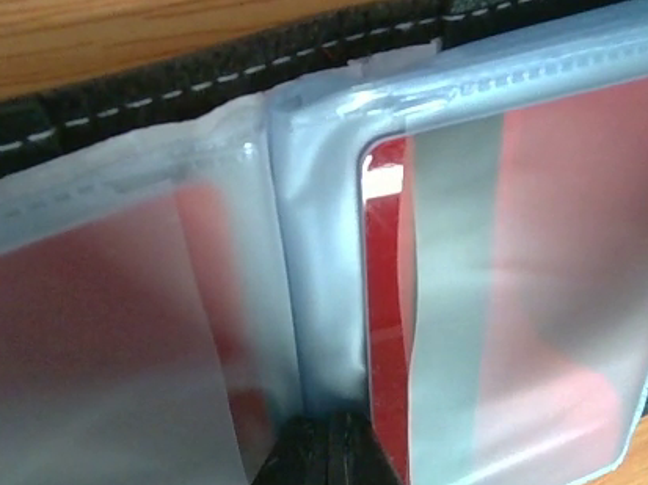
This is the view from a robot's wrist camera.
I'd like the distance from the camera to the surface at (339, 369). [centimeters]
8.0 cm.
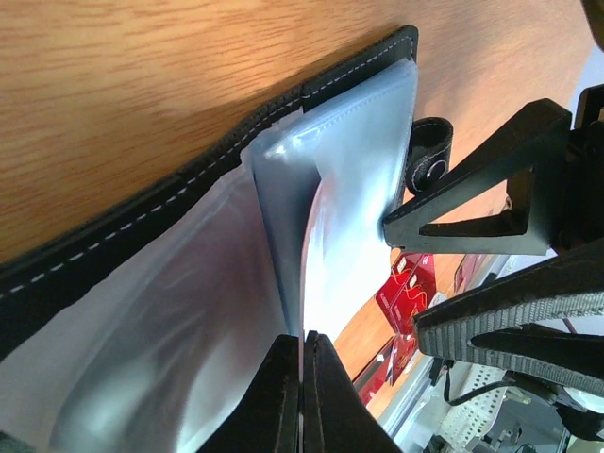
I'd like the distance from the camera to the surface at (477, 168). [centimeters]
13.9 cm.
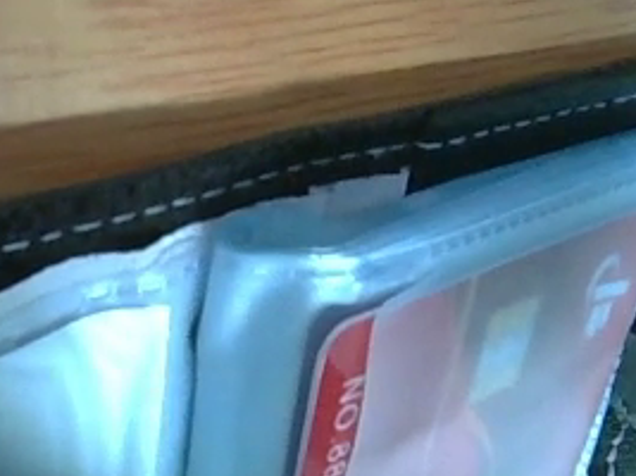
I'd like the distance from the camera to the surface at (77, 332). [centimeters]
7.0 cm.
